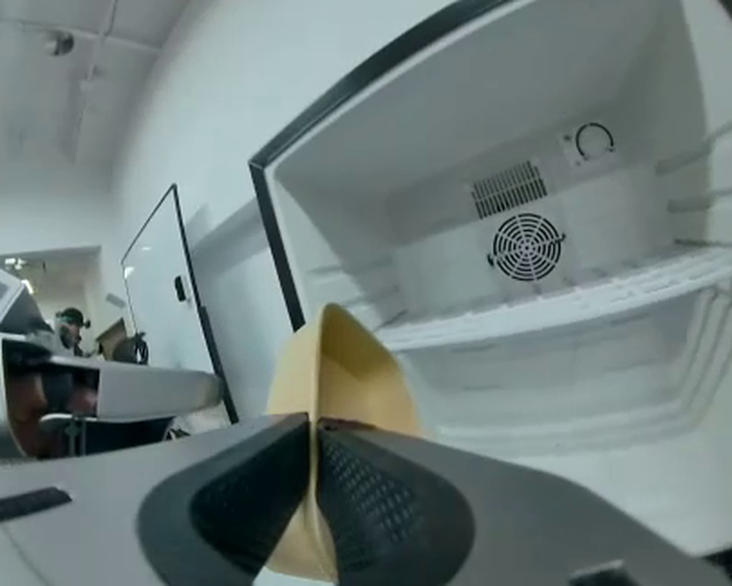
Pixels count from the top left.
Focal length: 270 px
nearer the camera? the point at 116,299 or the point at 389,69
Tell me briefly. The point at 389,69 is closer to the camera.
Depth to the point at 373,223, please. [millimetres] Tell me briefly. Close to 371 millimeters.
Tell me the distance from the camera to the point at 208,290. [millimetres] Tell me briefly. 1444 millimeters.
